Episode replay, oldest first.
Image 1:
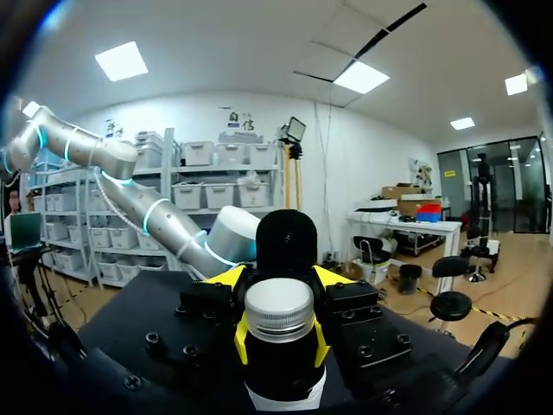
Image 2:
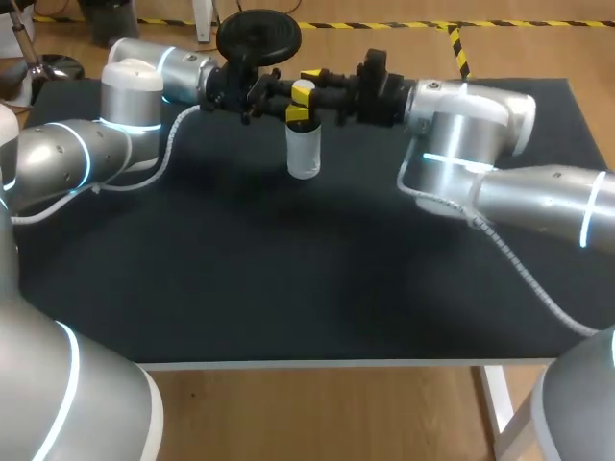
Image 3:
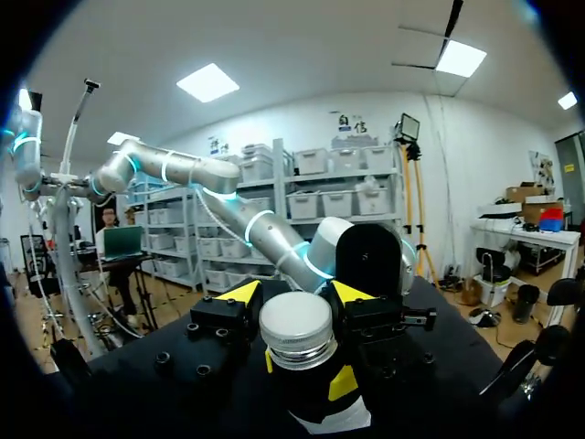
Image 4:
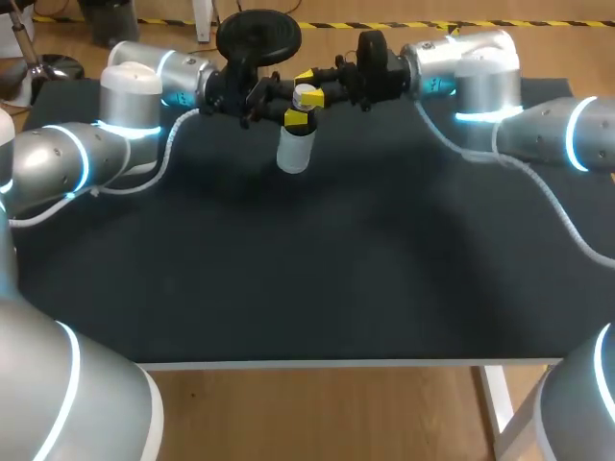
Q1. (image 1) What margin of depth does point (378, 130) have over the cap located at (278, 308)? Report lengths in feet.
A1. 9ft

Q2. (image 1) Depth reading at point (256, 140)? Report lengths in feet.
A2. 7ft

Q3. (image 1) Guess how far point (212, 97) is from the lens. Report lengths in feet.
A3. 7ft

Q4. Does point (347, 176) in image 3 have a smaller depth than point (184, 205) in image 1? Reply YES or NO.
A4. NO

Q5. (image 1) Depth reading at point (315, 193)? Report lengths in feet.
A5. 8ft

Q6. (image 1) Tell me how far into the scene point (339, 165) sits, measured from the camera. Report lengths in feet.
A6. 8ft

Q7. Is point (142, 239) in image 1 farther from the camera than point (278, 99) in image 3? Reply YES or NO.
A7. NO

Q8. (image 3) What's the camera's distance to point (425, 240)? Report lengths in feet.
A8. 6ft

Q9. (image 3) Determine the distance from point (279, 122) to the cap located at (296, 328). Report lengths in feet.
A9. 9ft

